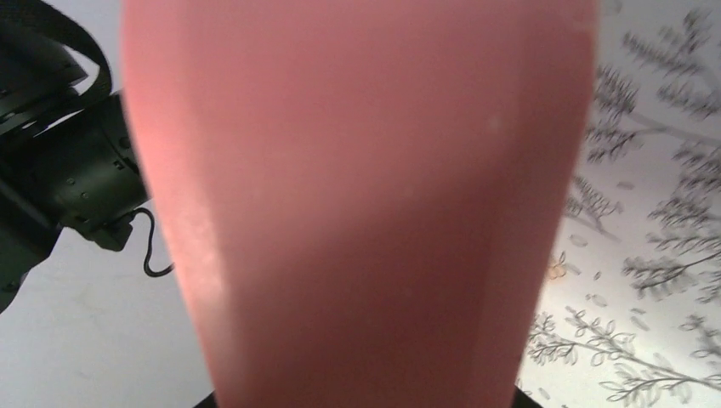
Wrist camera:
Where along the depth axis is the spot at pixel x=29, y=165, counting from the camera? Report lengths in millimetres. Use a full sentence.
The distance between the lens and the spot at pixel x=29, y=165 is 176 mm.
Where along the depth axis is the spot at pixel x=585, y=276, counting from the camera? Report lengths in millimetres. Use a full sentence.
The distance between the lens and the spot at pixel x=585, y=276 is 142 mm.
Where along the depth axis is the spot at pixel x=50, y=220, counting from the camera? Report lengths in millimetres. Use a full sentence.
The distance between the lens and the spot at pixel x=50, y=220 is 184 mm.
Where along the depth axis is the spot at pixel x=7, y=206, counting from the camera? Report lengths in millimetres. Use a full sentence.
The distance between the lens and the spot at pixel x=7, y=206 is 167 mm.
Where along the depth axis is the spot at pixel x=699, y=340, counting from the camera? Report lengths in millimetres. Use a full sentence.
The distance between the lens and the spot at pixel x=699, y=340 is 115 mm.
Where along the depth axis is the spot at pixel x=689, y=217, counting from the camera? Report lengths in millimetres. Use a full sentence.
The distance between the lens and the spot at pixel x=689, y=217 is 112 mm.
